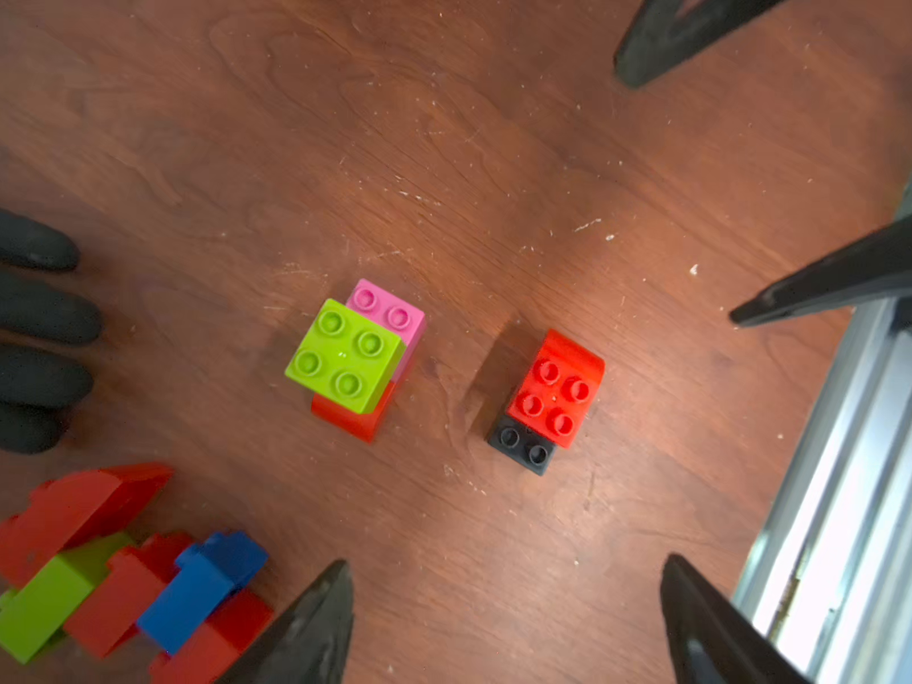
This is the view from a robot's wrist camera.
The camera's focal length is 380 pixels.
Which thirds line could the blue brick @ column 220, row 564 reach without crossing the centre of the frame: left or right?
Answer: Left
As the wrist camera sees it, which direction, left or right, brings the gripper toward contact with the blue brick @ column 220, row 564?
Answer: Left
If you convert top-origin pixel y to y-up coordinates using y' = height - y, which has the smaller y', the blue brick @ column 220, row 564 or the lime green brick @ column 346, row 359?
Answer: The blue brick
